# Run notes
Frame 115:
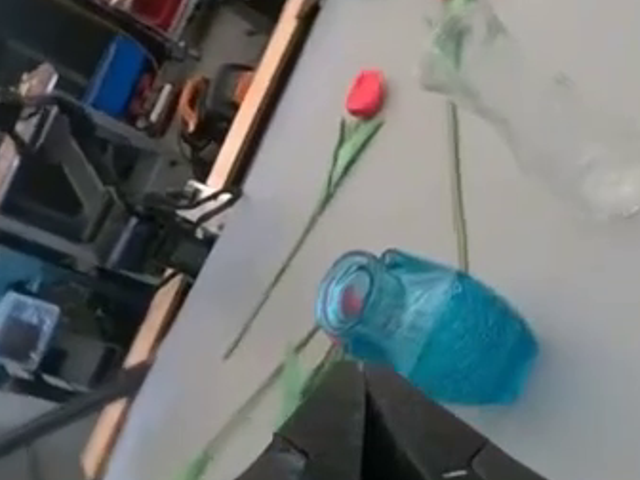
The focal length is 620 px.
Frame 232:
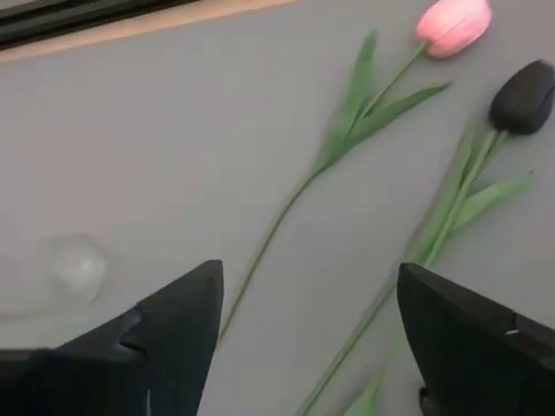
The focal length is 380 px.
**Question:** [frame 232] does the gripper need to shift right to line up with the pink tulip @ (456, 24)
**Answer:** Yes.

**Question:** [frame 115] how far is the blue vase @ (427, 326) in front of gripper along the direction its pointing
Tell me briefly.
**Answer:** 17.6 centimeters along the approach axis.

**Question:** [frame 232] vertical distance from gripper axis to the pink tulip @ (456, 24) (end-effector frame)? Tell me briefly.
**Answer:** Around 8.5 centimeters up, I think.

